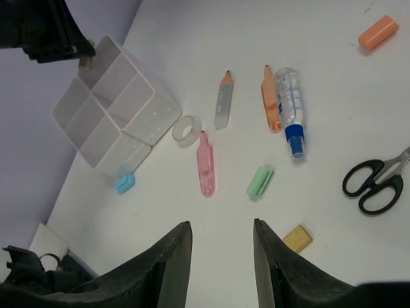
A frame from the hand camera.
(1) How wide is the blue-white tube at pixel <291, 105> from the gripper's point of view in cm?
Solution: 3.0
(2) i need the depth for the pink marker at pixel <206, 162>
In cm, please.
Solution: 48.3
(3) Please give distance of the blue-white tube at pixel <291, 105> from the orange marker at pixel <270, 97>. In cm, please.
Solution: 5.6
